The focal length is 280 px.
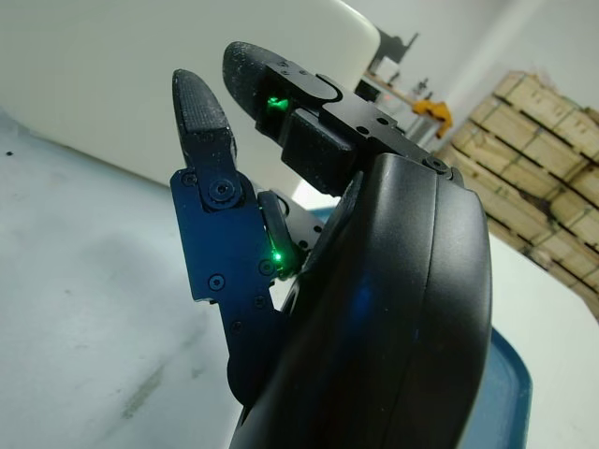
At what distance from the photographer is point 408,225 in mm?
64

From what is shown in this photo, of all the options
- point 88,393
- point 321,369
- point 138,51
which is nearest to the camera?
point 321,369

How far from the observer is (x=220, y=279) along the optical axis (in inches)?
2.99

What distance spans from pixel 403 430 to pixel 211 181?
0.229ft

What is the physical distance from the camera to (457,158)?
10.267ft

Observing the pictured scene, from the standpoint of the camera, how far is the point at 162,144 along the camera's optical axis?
0.227 meters

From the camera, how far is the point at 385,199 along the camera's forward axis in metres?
0.066

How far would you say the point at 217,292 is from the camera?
0.075 metres

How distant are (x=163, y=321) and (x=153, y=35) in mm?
183

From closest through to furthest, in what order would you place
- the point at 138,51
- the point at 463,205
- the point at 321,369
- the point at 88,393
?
the point at 321,369, the point at 463,205, the point at 88,393, the point at 138,51

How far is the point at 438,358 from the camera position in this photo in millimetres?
51

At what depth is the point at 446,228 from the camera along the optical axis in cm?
6.7

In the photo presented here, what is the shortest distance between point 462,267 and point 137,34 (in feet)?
0.748

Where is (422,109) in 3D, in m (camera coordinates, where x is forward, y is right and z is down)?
(3.230, 1.504, -1.272)

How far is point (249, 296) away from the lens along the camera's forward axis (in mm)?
76

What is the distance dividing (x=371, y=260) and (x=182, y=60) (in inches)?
7.93

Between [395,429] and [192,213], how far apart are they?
66 millimetres

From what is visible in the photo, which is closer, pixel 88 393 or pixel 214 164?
pixel 214 164

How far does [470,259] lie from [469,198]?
20mm

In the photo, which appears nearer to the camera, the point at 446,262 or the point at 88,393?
the point at 446,262

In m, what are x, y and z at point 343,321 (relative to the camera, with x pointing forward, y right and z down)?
(0.054, 0.010, 0.019)

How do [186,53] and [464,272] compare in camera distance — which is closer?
[464,272]

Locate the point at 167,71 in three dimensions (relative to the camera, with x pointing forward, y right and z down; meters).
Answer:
(0.197, -0.087, -0.104)
